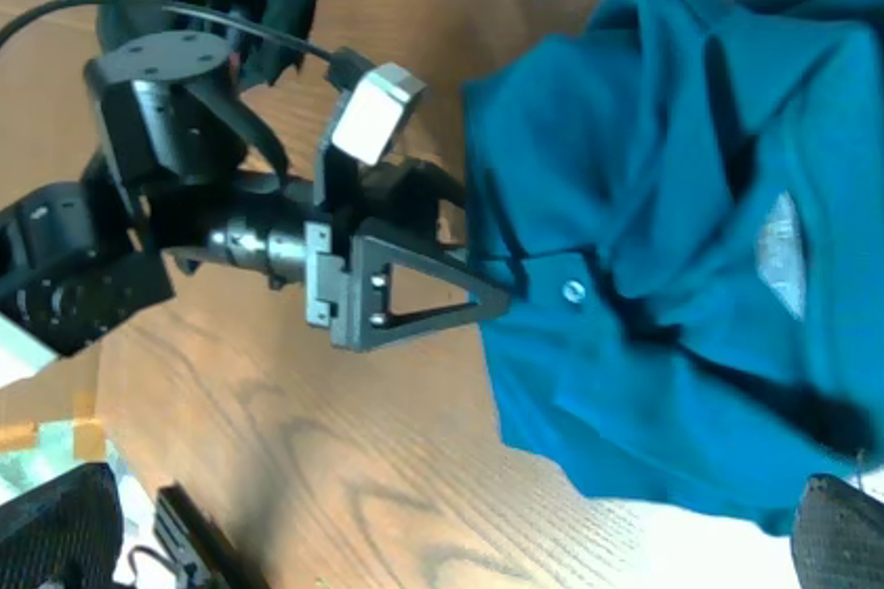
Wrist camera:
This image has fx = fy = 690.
What's the approach-axis offset to the blue cloth at pixel (847, 97) from the fingertips? A rough figure will do. Use a full sentence. Answer: The approach depth from the fingertips to the blue cloth at pixel (847, 97) is about 7 inches.
Up or down in the image to point at the blue cloth at pixel (847, 97)? Use a full sentence. Answer: In the camera picture, the vertical way to aim at the blue cloth at pixel (847, 97) is up.
Which direction, left or right, aligns the end effector with the blue cloth at pixel (847, 97)? Use a full sentence. Answer: Relative to my fingers, the blue cloth at pixel (847, 97) is on my right.
